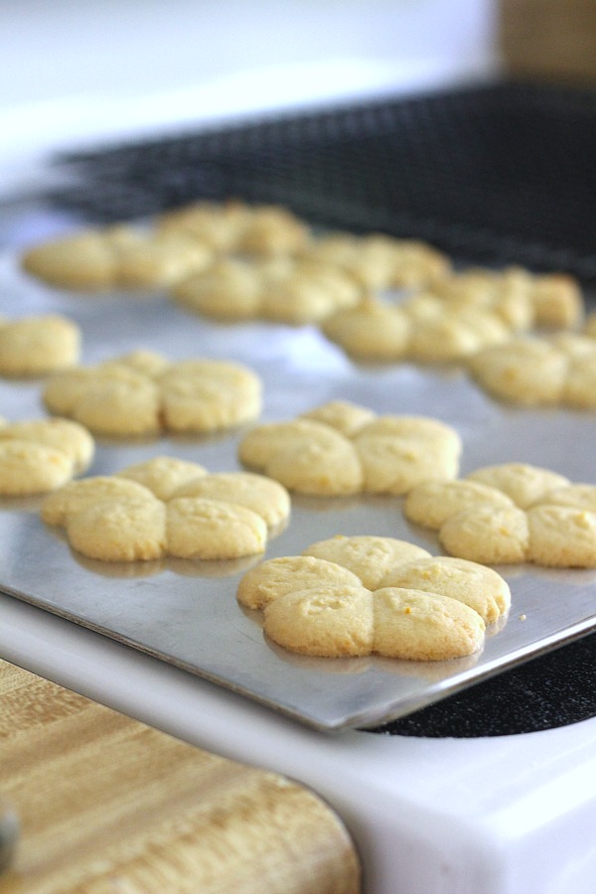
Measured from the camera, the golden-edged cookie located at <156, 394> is 15.0 inches away.
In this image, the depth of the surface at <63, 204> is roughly 20.9 inches.
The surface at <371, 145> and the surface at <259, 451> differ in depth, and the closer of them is the surface at <259, 451>.
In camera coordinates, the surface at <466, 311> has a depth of 17.2 inches.
